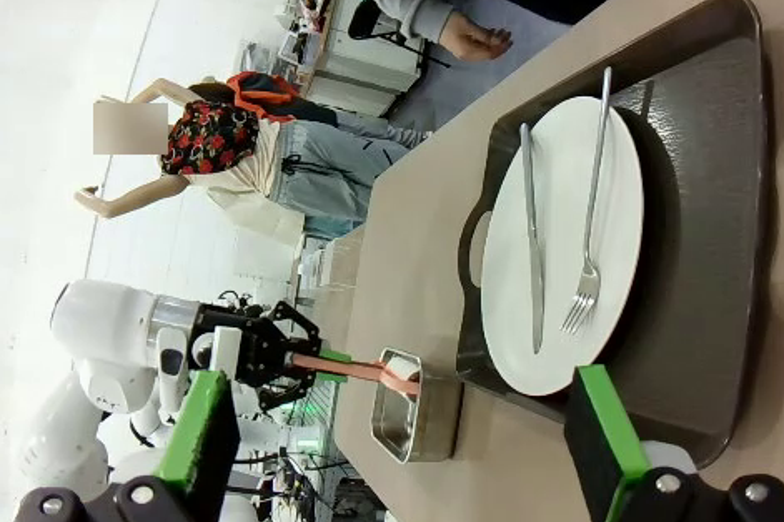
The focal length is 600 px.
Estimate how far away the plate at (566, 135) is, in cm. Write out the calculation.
Actual span: about 25.3 cm
Edges: (532, 395), (592, 98)
Span in pixels = sqrt((592 - 532)^2 + (395 - 98)^2) = 303 px
Depth = focal length * actual span / span in pixels = 600 * 25.3 / 303 = 50.1 cm
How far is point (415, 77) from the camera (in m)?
4.270
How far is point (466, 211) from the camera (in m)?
0.777
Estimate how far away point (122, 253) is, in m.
3.889
